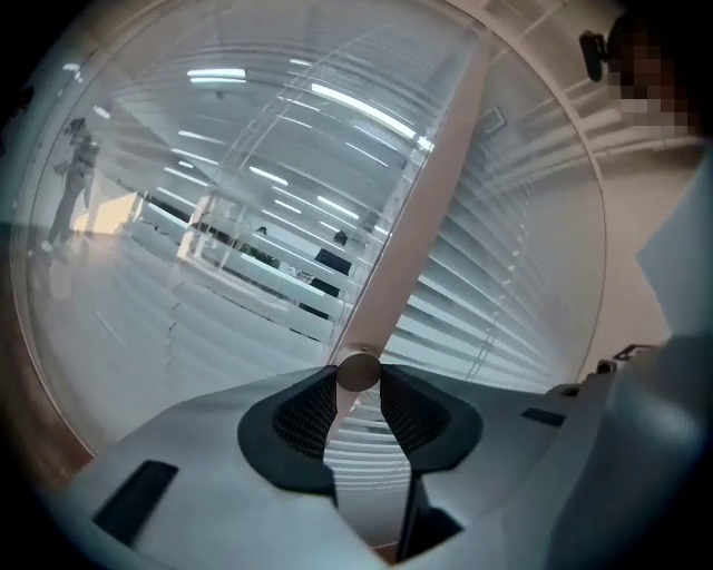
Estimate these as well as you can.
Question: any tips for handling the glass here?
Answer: go gently and don't knock the gripper against it, since glass can crack or scratch.

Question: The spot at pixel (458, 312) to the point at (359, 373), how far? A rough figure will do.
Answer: ~13 cm

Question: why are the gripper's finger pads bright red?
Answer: they aren't red, the finger pads are black.

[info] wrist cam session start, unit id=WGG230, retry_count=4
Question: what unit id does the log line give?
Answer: the unit id in the log is WGG230.

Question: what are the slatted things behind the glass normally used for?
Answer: blocking sunlight and giving privacy

